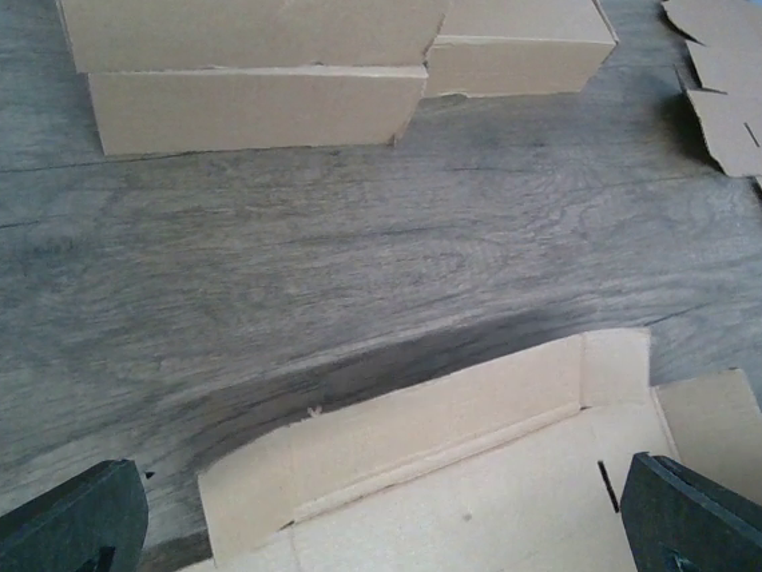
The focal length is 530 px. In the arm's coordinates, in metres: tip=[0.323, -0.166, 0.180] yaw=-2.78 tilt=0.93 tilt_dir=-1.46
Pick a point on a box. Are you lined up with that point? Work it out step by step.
Box: pixel (519, 34)
Where the gripper would land if lowered straight down: (272, 529)
Error right in the image ≈ 0.139 m
Error up in the image ≈ 0.319 m
Image right, in the arm's axes = (cos(yaw), sin(yaw)) = (cos(-2.78), sin(-2.78)) = (-0.935, -0.354)
Image up, in the arm's axes = (-sin(yaw), cos(yaw)) = (0.354, -0.935)
Move = error right × image right + error up × image up = 0.139 × (-0.935, -0.354) + 0.319 × (0.354, -0.935) = (-0.017, -0.347) m
Target = tip + move = (0.323, -0.166) + (-0.017, -0.347) = (0.306, -0.513) m
Distance to move = √((-0.017)² + (-0.347)²) = 0.347 m
Lined up (within 0.02 m)? 0.347 ≥ 0.02, so no
